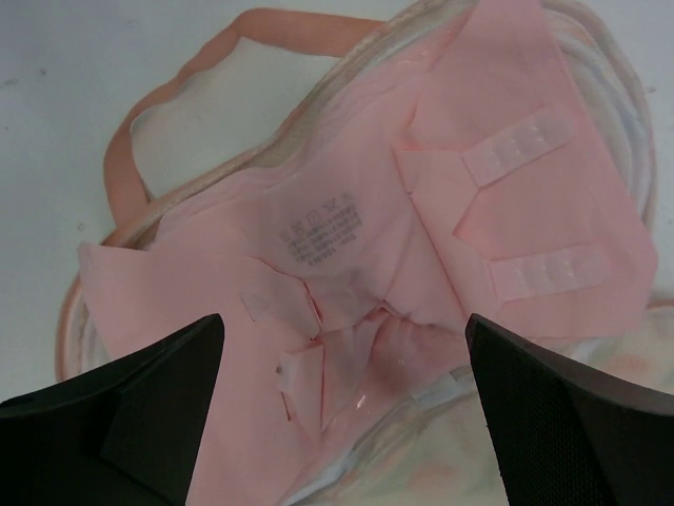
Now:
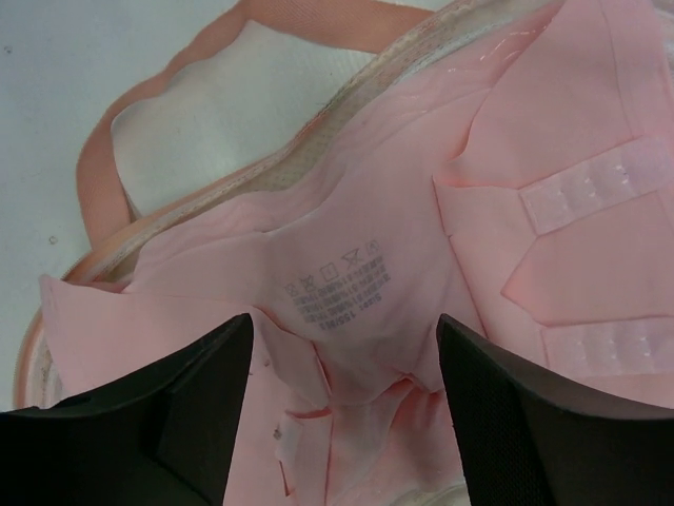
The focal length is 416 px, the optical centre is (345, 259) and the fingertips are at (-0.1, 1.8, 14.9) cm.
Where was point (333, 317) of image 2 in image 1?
[318, 253]
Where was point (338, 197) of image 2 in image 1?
[316, 157]
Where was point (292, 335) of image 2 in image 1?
[286, 276]
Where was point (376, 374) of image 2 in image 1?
[356, 299]
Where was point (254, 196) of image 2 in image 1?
[251, 171]
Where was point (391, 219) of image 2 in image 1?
[359, 174]
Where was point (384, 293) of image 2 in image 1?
[358, 233]
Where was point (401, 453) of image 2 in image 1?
[383, 373]
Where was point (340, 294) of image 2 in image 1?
[323, 234]
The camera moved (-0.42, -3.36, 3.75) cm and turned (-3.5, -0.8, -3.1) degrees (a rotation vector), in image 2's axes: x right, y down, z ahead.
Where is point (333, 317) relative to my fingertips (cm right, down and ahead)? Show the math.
In image 1: (318, 253)
Lens distortion: small
With the camera's turn undone = (318, 253) rotated by (3.5, 0.8, 3.1) degrees = (325, 226)
Shift in y = 226 - 317 = -91 px
Pixels from centre = 226 - 259 = -33 px
Depth = (focal length * move down - pixels from centre * move ahead) / shift = (416 * (-3.36) - (-33) * 3.75) / (-91) = (-1397.76 - (-123.75)) / (-91) = -1274.01 / (-91) = 14.0 cm
Right of the camera = (x - centre x) * depth / focal length = (333 - 345) * 14.0 / 416 = -0.4 cm
Down from the camera = (y - centre y) * depth / focal length = (317 - 259) * 14.0 / 416 = 2.0 cm
From the fingertips = (right, down, depth) - fingertips = (-0.4, 2.0, 14.0) - (-0.1, 1.8, 14.9) = (-0.3, 0.2, -0.9) cm
Between the fingers? yes
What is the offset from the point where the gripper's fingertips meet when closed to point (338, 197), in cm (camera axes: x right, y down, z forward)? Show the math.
In image 1: (316, 157)
Lens distortion: small
With the camera's turn undone = (316, 157) rotated by (3.5, 0.8, 3.1) degrees = (328, 128)
Shift in y = 128 - 197 = -69 px
Pixels from centre = 128 - 259 = -131 px
Depth = (focal length * move down - pixels from centre * move ahead) / shift = (416 * (-3.36) - (-131) * 3.75) / (-69) = (-1397.76 - (-491.25)) / (-69) = -906.51 / (-69) = 13.1 cm
Right of the camera = (x - centre x) * depth / focal length = (338 - 345) * 13.1 / 416 = -0.2 cm
Down from the camera = (y - centre y) * depth / focal length = (197 - 259) * 13.1 / 416 = -2.0 cm
From the fingertips = (right, down, depth) - fingertips = (-0.2, -2.0, 13.1) - (-0.1, 1.8, 14.9) = (-0.1, -3.8, -1.8) cm
Between the fingers? no
